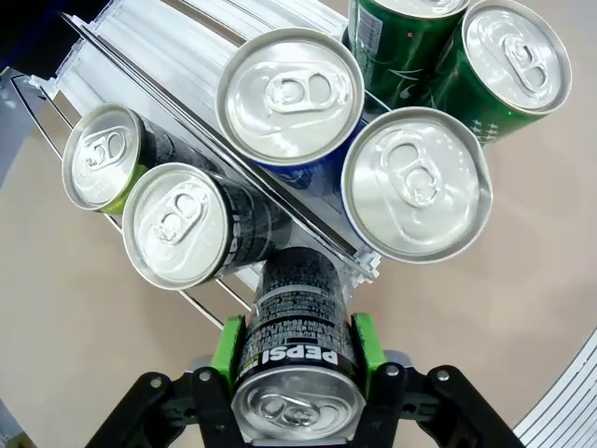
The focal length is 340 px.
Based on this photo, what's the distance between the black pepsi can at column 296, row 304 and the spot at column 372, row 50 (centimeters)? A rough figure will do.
It comes to 12 cm.
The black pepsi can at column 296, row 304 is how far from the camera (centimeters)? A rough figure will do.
Around 13 cm.
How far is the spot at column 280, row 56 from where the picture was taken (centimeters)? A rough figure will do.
Its depth is about 11 cm.
